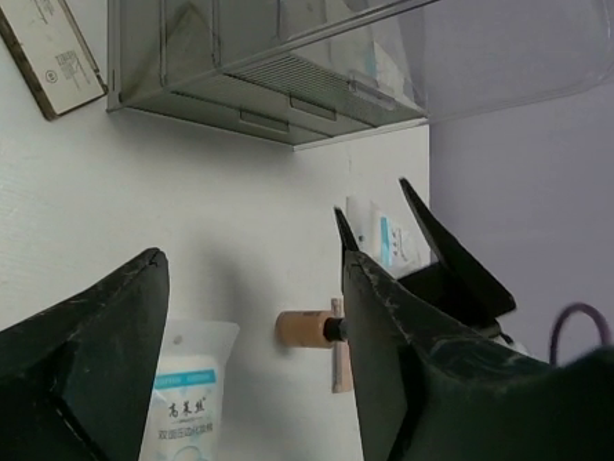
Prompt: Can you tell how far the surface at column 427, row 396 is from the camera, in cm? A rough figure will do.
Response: About 7 cm

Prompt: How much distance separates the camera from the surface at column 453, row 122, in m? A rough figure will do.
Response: About 1.03 m

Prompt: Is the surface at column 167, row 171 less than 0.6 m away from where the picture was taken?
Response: Yes

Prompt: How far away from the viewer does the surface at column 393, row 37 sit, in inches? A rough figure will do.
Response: About 12 in

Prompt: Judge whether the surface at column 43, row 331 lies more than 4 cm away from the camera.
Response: Yes

